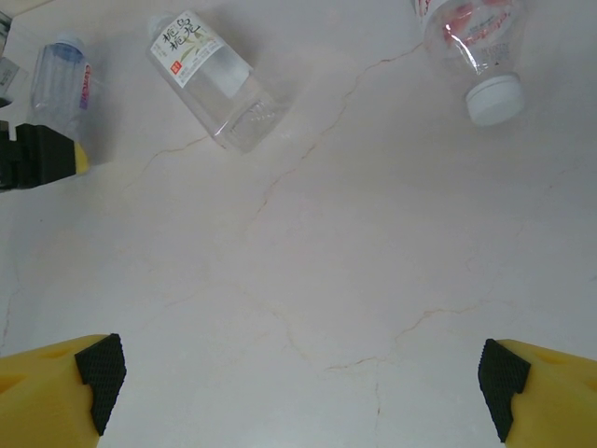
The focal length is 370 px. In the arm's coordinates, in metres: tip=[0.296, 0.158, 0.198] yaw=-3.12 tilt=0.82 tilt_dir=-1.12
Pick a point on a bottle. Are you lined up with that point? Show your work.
Bottle: at (212, 79)
Spot straight below the gripper: (407, 336)
Error right in the image ≈ -0.147 m
Error up in the image ≈ 0.218 m
Image right, in the arm's axes = (cos(yaw), sin(yaw)) = (cos(-3.12), sin(-3.12)) = (-1.000, -0.022)
Image up, in the arm's axes = (-sin(yaw), cos(yaw)) = (0.022, -1.000)
Move = error right · image right + error up · image up = -0.147 · (-1.000, -0.022) + 0.218 · (0.022, -1.000) = (0.152, -0.215) m
Target = tip + move = (0.296, 0.158) + (0.152, -0.215) = (0.448, -0.057) m
Length of the move = √(0.152² + (-0.215)²) = 0.263 m
Lined up (within 0.02 m)? 0.263 ≥ 0.02, so no
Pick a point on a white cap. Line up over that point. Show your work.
White cap: at (496, 100)
Spot straight below the gripper: (407, 336)
Error right in the image ≈ 0.070 m
Error up in the image ≈ 0.142 m
Image right, in the arm's axes = (cos(yaw), sin(yaw)) = (cos(-3.12), sin(-3.12)) = (-1.000, -0.022)
Image up, in the arm's axes = (-sin(yaw), cos(yaw)) = (0.022, -1.000)
Move = error right · image right + error up · image up = 0.070 · (-1.000, -0.022) + 0.142 · (0.022, -1.000) = (-0.067, -0.144) m
Target = tip + move = (0.296, 0.158) + (-0.067, -0.144) = (0.229, 0.014) m
Length of the move = √((-0.067)² + (-0.144)²) = 0.159 m
Lined up already (within 0.02 m)? 0.159 ≥ 0.02, so no
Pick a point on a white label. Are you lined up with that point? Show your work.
White label: at (183, 47)
Spot straight below the gripper: (407, 336)
Error right in the image ≈ -0.181 m
Error up in the image ≈ 0.262 m
Image right, in the arm's axes = (cos(yaw), sin(yaw)) = (cos(-3.12), sin(-3.12)) = (-1.000, -0.022)
Image up, in the arm's axes = (-sin(yaw), cos(yaw)) = (0.022, -1.000)
Move = error right · image right + error up · image up = -0.181 · (-1.000, -0.022) + 0.262 · (0.022, -1.000) = (0.187, -0.258) m
Target = tip + move = (0.296, 0.158) + (0.187, -0.258) = (0.483, -0.100) m
Length of the move = √(0.187² + (-0.258)²) = 0.319 m
Lined up (within 0.02 m)? 0.319 ≥ 0.02, so no
